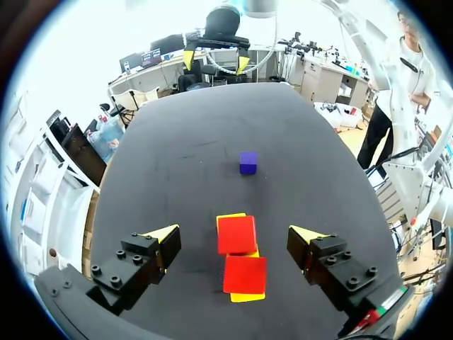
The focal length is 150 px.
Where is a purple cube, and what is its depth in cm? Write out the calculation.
Pixel: (249, 157)
Endpoints: (248, 151), (248, 173)
Apparent size = 173 - 151 = 22 px
Real size ≈ 4.2 cm
Distance = focal length * real size / apparent size = 150 * 4.2 / 22 = 28.6 cm
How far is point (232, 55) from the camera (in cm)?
201.5
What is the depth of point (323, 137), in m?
0.355
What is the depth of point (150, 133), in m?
0.391
